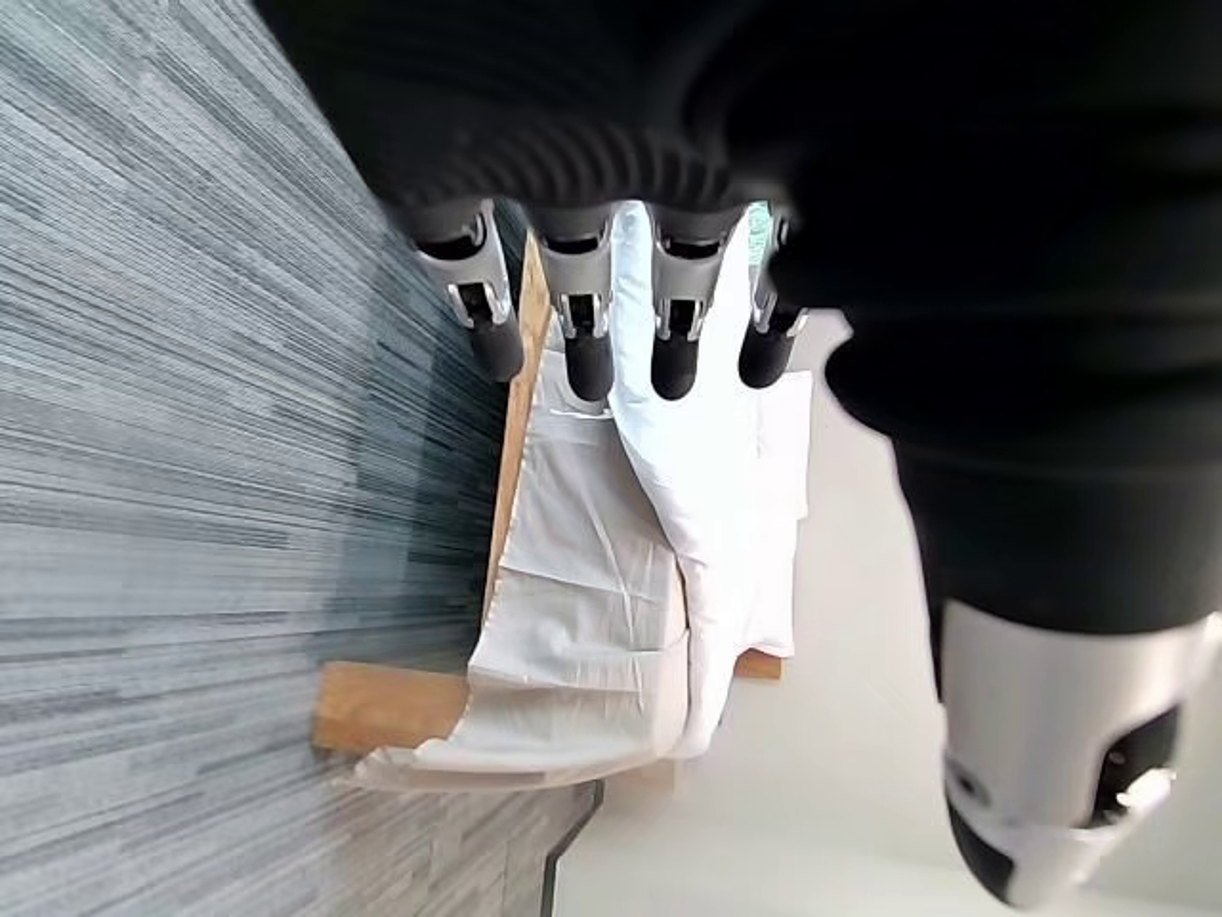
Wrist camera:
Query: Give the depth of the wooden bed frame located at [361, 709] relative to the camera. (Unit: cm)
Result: 84.5cm
